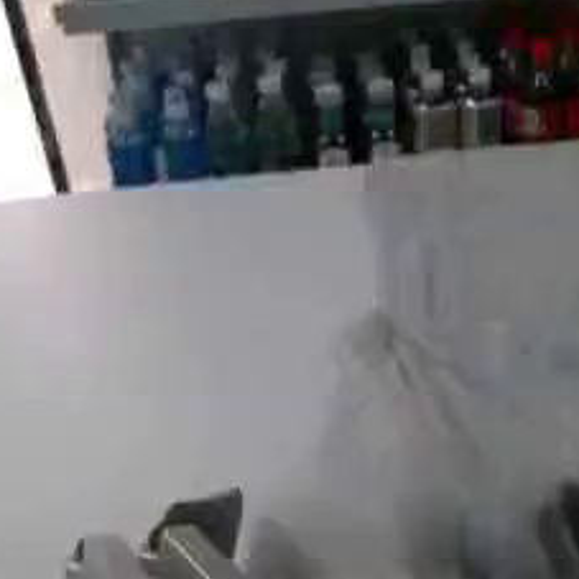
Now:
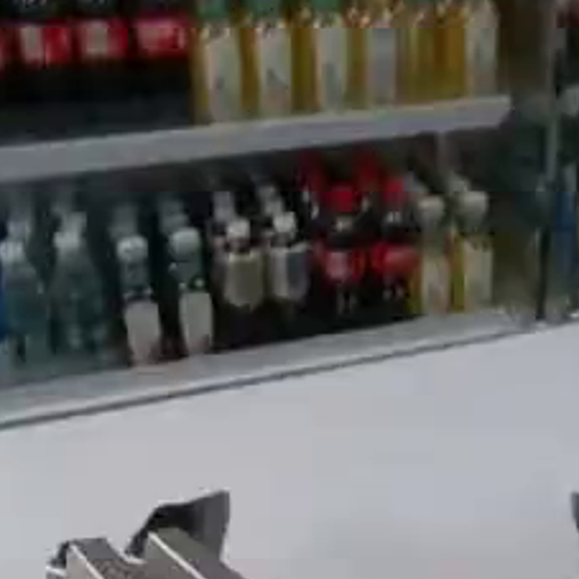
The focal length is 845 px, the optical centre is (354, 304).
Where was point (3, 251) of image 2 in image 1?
[210, 92]
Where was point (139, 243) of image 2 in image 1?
[335, 90]
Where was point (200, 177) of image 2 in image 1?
[398, 27]
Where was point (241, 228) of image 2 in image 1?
[435, 80]
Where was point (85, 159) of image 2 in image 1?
[291, 2]
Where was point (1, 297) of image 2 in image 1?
[207, 135]
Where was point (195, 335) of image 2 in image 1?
hidden
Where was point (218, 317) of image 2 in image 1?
hidden
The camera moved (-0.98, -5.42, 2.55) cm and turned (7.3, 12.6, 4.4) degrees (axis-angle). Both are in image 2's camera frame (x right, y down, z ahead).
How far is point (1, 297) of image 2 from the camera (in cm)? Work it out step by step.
Same point in image 1: (207, 135)
Lens distortion: small
Without the rotation = (207, 135) rotated by (-7.3, -12.6, -4.4) degrees = (-1, 257)
Parallax in y = 257 − 297 = -40 px
Pixels from centre = 257 − 304 = -47 px
Depth = (focal length × move down − pixels from centre × move ahead) ÷ parallax = (845 × (-5.42) − (-47) × 2.55) ÷ (-40) = (-4579.9 − (-119.85)) ÷ (-40) = -4460.05 ÷ (-40) = 111.5 cm
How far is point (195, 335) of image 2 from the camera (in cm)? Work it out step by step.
Same point in image 1: hidden, so can't triangulate
Depth by eye ≈ 119.8 cm
